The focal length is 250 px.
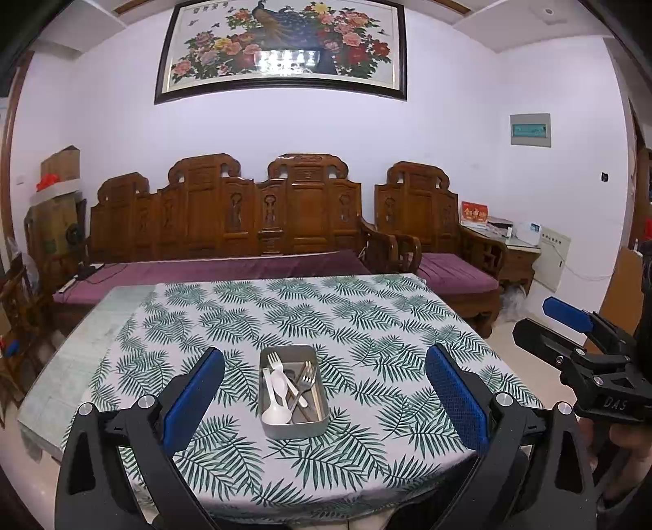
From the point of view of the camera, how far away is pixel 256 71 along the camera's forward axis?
1209 mm

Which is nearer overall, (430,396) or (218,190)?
(430,396)

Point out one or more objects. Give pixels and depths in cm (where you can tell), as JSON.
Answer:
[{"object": "leaf-print tablecloth", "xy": [366, 326], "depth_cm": 71.7}, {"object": "bare glass strip", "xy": [82, 338]}, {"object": "white plastic fork", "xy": [274, 360], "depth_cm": 53.0}, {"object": "matching armchair", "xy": [431, 228], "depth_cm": 171.7}, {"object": "carved wooden sofa", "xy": [228, 228], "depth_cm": 151.4}, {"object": "grey metal tray", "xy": [321, 426], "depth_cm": 37.6}]

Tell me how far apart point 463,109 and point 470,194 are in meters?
0.74

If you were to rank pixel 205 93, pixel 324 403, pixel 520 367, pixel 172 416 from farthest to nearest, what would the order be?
pixel 205 93
pixel 520 367
pixel 324 403
pixel 172 416

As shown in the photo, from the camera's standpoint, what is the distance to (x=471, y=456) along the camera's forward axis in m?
0.32

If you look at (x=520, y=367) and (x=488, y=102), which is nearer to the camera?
(x=520, y=367)

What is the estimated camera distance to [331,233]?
162.4cm

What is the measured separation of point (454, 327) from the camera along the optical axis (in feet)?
2.31

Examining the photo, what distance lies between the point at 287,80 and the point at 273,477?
1.91 metres

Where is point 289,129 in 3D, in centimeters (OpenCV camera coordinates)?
(-23.6, -96.5, 142.5)

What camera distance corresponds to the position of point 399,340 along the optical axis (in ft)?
2.16

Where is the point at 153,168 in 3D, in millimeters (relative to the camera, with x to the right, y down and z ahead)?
(-1215, -765, 1340)

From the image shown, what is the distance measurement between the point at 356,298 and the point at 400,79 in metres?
1.65

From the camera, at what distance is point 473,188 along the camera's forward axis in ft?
5.72

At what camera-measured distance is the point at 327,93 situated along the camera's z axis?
4.449ft

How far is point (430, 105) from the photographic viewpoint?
1456 millimetres

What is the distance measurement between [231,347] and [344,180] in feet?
4.38
